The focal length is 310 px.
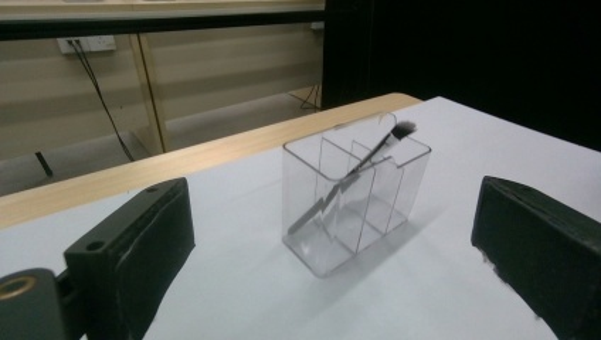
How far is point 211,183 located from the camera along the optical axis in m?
0.353

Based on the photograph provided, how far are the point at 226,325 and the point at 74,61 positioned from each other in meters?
1.252

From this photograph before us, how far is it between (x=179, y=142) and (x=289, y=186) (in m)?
1.543

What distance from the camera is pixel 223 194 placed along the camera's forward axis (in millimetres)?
339

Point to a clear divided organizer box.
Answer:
(355, 194)

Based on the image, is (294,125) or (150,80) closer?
(294,125)

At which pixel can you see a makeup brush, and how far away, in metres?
(355, 173), 0.208 metres

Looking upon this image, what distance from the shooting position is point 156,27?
0.874 meters

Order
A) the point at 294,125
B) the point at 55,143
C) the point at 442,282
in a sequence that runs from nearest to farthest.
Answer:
the point at 442,282
the point at 294,125
the point at 55,143

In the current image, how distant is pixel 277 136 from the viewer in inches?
19.82

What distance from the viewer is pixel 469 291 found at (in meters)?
0.252

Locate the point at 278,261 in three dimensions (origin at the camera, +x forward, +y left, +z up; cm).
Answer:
(26.8, 2.0, -7.9)

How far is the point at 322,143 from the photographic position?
258 mm

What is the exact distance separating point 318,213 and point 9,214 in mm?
338

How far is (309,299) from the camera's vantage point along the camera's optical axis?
23.8 cm

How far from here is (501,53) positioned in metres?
1.006

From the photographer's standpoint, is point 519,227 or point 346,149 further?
point 346,149

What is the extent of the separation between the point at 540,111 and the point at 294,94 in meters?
1.566

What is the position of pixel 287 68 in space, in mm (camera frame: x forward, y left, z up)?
(1742, 79, 576)
